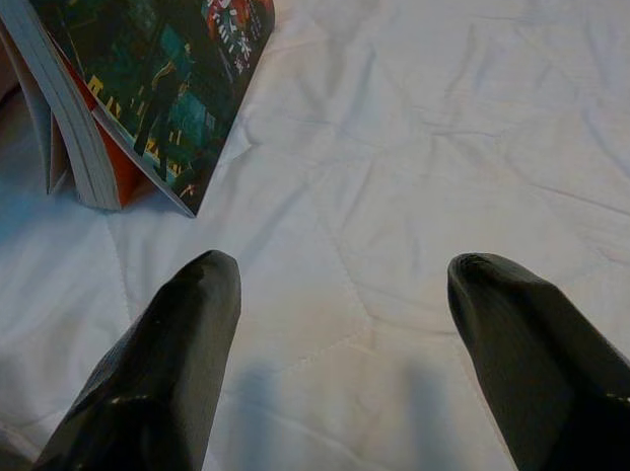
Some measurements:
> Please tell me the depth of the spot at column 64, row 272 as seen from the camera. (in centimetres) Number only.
19
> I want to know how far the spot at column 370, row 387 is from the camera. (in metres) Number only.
0.16
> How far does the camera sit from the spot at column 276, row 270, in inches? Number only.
7
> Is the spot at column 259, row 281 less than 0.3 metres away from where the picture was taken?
yes
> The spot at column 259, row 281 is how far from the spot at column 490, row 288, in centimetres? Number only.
12
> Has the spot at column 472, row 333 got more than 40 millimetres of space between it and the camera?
yes
